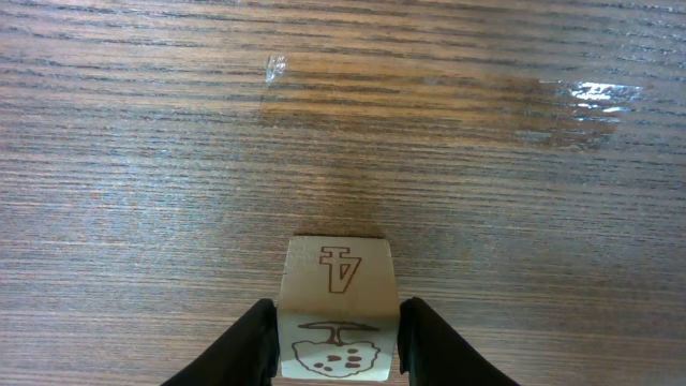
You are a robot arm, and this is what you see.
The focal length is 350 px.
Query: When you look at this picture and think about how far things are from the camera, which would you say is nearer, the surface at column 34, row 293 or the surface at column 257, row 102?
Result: surface at column 257, row 102
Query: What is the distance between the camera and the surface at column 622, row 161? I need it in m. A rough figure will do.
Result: 0.10
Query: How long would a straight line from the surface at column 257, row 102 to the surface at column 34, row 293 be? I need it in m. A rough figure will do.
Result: 0.11
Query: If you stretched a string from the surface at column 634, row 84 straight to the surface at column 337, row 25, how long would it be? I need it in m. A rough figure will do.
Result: 0.07
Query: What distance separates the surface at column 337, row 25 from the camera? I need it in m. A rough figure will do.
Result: 0.08
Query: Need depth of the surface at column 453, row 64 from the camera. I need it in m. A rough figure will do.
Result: 0.08
